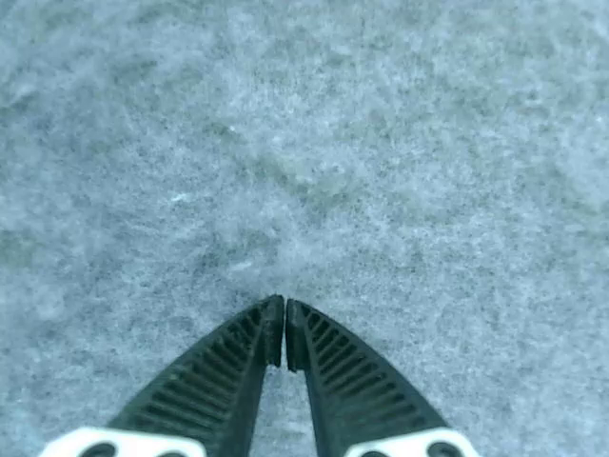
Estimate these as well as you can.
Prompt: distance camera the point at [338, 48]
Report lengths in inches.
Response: ~5.8 in

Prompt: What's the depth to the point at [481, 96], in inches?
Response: ~5.6 in

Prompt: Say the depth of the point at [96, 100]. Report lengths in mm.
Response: ~146 mm

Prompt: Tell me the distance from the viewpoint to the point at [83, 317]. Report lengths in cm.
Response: ~13.6 cm

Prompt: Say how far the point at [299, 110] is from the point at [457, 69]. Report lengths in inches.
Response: ~2.2 in

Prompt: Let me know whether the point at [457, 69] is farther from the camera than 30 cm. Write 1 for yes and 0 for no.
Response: 0

